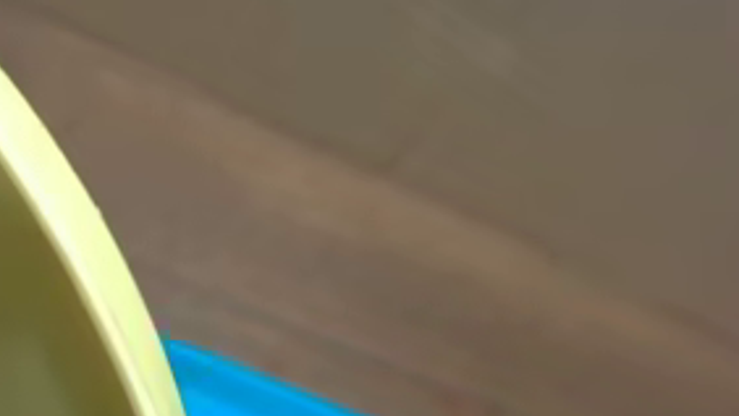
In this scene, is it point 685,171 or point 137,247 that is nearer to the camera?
point 137,247

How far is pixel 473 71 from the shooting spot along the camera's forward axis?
0.537 metres

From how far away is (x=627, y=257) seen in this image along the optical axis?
63.7cm

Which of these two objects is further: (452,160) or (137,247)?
(452,160)

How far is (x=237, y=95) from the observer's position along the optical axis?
1.793ft

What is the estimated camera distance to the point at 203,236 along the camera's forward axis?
0.463m

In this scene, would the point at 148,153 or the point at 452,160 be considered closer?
the point at 148,153

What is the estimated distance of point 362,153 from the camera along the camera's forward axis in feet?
1.894

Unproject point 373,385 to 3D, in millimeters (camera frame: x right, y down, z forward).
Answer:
(1, 96, 461)

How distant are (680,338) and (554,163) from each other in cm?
17.6

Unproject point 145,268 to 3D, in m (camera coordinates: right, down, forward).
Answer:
(-0.115, 0.031, 0.426)

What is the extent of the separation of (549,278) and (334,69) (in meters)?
0.212

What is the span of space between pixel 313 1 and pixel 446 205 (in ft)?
0.580

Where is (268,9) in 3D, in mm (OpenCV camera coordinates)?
(-61, -117, 508)

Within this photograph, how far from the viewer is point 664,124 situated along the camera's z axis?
1.849 ft

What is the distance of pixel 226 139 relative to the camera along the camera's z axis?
1.725 feet

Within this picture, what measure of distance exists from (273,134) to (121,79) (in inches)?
4.10

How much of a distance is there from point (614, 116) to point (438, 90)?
10.8cm

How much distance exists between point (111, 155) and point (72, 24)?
0.105 m

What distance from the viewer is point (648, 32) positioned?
52.3 centimetres

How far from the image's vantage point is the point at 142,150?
48.0 cm
